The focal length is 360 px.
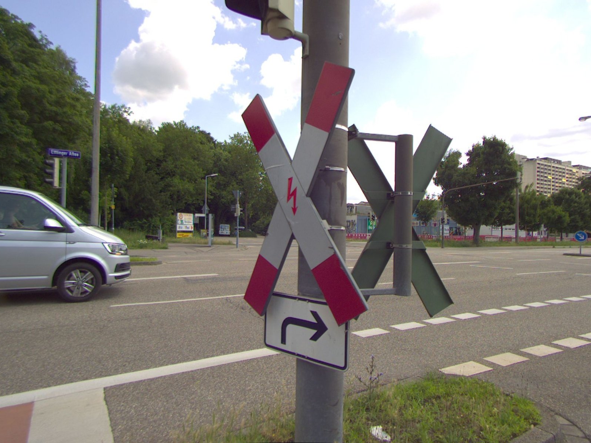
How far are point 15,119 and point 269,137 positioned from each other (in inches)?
1008

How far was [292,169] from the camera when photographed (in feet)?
6.07

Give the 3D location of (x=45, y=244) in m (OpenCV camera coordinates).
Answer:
(-4.29, 0.39, 6.20)

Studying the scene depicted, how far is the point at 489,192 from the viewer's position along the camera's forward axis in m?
40.5

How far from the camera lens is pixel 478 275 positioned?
1055 centimetres

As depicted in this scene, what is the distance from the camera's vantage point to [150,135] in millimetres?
50221

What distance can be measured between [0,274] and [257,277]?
5.24 metres

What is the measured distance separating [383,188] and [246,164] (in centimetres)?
5853

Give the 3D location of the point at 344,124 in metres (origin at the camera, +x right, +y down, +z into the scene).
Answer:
(0.29, -0.56, 2.20)

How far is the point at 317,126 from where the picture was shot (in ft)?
5.81

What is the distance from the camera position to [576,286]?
29.7 ft

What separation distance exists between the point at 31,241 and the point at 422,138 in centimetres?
639

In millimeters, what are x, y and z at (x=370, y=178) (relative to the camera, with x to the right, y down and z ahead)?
(493, -275, 2402)

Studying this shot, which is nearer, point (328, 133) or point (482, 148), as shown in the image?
point (328, 133)

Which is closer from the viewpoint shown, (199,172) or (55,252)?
(55,252)

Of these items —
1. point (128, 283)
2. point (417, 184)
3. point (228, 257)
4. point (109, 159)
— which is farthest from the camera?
point (109, 159)

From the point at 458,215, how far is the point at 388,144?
44.4 metres

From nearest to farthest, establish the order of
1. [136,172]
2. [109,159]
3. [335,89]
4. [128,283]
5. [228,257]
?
[335,89] → [128,283] → [228,257] → [109,159] → [136,172]

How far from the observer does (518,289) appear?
843 centimetres

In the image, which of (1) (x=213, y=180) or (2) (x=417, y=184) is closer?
(2) (x=417, y=184)

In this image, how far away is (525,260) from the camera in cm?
1607

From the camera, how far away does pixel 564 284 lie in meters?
9.41

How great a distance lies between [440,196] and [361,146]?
42.4 m
